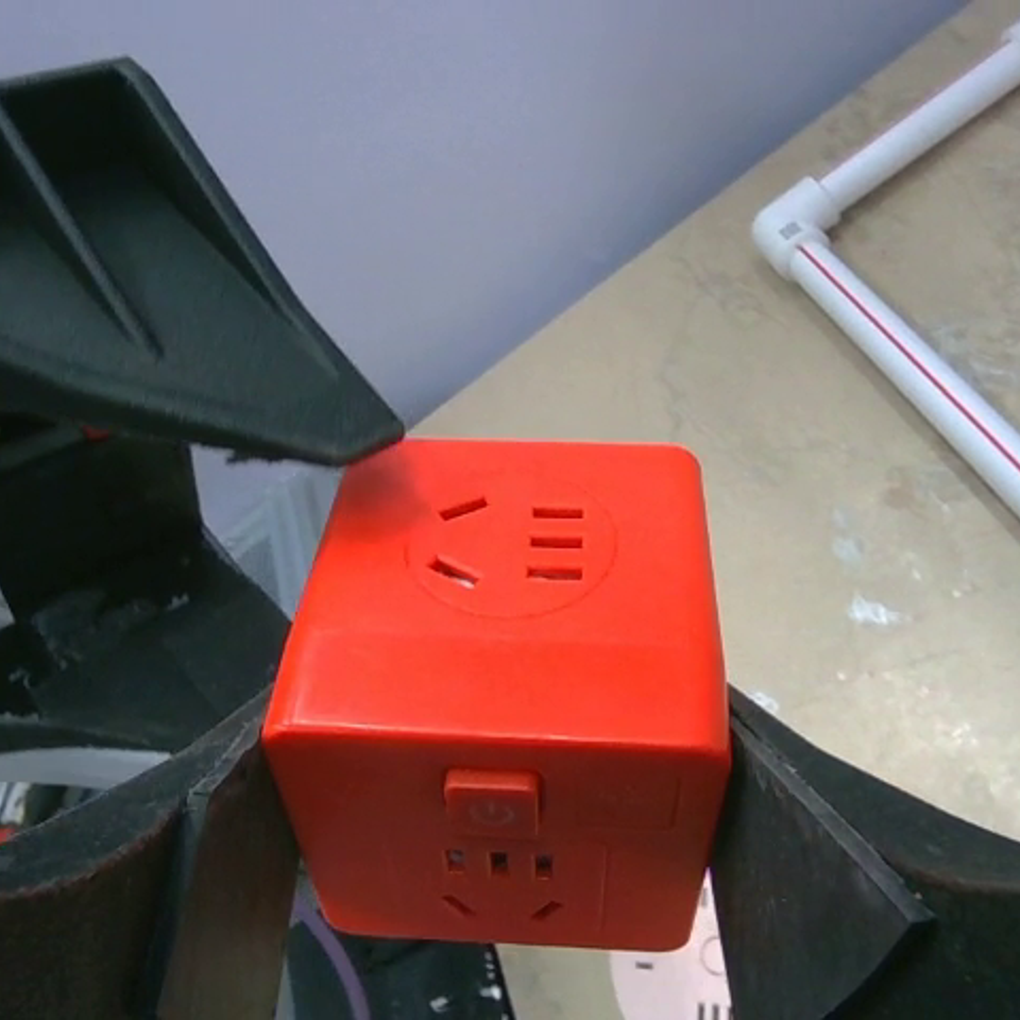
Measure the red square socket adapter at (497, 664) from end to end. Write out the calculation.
Real size ≈ 7.4 cm
Edges: (490, 940), (504, 443)
Size in pixels = √((504 - 490)² + (940 - 443)²) = 497 px
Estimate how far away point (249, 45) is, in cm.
51.7
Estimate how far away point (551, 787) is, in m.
0.11
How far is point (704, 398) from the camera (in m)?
0.56
